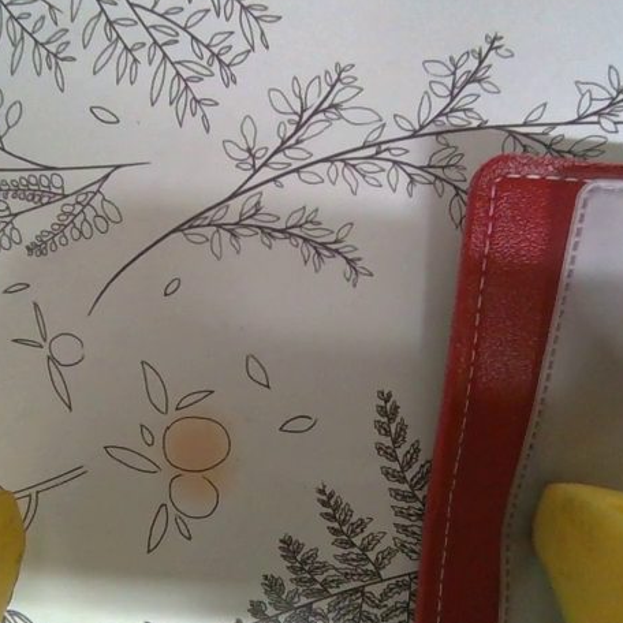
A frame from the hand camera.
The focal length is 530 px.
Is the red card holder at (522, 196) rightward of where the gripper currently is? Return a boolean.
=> true
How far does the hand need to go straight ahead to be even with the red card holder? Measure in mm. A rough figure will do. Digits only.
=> 19
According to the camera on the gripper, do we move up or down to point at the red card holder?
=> up
